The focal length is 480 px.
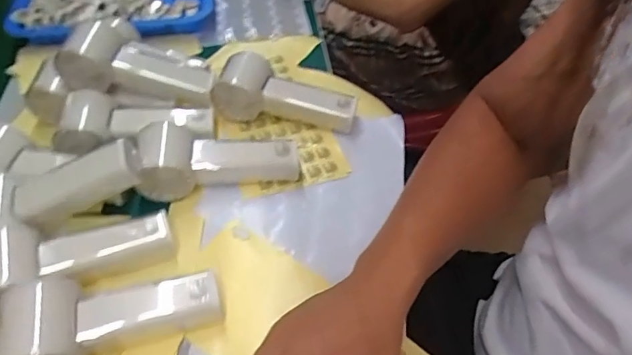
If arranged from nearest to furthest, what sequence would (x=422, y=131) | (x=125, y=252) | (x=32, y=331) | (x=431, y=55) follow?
(x=32, y=331), (x=125, y=252), (x=431, y=55), (x=422, y=131)

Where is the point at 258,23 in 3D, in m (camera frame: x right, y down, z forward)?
(-0.082, -0.220, 0.682)

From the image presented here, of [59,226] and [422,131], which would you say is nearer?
[59,226]

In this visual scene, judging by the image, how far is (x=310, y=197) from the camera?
0.460 meters

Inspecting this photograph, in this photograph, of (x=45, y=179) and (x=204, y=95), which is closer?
(x=45, y=179)

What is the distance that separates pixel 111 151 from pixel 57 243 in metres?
0.085

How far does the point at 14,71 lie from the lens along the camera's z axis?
0.586 m

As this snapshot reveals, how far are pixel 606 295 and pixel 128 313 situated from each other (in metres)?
0.313

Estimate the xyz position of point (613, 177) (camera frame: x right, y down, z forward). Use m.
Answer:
(0.165, 0.000, 0.264)

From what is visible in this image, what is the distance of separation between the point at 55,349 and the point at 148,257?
104mm

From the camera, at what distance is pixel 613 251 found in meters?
0.269

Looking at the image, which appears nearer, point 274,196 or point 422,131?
point 274,196

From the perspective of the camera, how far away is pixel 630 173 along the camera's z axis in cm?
25.3

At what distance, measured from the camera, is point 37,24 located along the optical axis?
0.599 m

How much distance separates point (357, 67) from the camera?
34.52 inches

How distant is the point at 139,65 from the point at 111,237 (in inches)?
7.44

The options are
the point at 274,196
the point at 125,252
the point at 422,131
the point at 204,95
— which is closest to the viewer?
the point at 125,252

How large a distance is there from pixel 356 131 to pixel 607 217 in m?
0.288

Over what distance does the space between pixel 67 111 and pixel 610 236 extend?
49.9cm

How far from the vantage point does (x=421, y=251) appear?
34.8 cm

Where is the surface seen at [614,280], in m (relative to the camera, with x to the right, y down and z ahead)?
(0.170, 0.059, 0.271)

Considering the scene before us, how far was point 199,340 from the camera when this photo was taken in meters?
0.366

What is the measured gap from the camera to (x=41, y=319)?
1.047 feet
